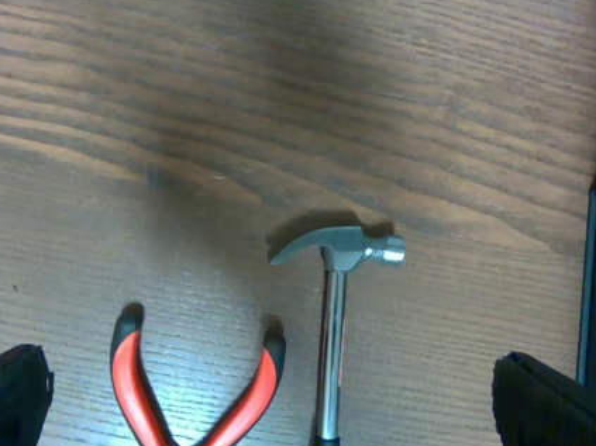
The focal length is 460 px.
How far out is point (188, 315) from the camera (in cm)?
22.6

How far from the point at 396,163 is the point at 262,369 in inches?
5.01

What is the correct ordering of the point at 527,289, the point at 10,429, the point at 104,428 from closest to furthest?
the point at 10,429, the point at 104,428, the point at 527,289

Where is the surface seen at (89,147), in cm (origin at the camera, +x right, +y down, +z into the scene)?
(-10.6, -3.9, 22.5)

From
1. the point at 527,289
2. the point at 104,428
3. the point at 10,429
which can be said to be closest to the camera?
the point at 10,429

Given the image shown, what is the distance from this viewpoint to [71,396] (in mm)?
214

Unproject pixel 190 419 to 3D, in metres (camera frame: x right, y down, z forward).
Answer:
(-0.053, 0.096, 0.222)

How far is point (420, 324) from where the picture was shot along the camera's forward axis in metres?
0.244

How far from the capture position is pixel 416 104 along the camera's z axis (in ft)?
0.835

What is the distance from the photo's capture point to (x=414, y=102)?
10.03 inches

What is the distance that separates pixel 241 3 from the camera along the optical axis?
24.5 cm

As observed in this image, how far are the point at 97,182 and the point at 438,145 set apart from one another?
0.182 metres

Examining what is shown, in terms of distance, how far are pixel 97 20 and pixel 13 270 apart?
0.136m

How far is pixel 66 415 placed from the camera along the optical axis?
0.213 metres

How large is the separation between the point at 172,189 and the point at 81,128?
5.6 cm

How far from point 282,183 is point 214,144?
4.1cm

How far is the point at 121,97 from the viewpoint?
230 millimetres

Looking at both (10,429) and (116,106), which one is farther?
(116,106)

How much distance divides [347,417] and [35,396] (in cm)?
17.6

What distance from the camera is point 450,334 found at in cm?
24.6

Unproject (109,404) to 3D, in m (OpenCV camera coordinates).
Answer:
(-0.091, 0.088, 0.217)

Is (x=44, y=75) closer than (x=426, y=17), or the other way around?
(x=44, y=75)

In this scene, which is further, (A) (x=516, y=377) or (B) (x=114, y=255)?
(B) (x=114, y=255)
